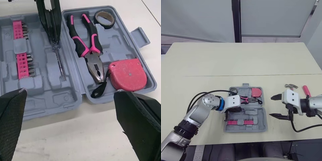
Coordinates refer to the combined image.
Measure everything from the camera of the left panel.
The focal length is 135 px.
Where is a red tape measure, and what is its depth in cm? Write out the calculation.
Position in the image: (126, 74)
Edge pixels: (109, 78), (145, 73)
Span in pixels = √((145 − 109)² + (78 − 73)²) = 36 px
Physical span ≈ 5.9 cm
Depth = focal length × physical span ÷ span in pixels = 135 × 5.9 ÷ 36 = 22.1 cm
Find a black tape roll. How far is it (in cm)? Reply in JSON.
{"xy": [104, 18], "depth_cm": 27.4}
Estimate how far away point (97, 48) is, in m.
0.233
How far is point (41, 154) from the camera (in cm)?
17.9
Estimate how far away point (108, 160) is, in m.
0.182
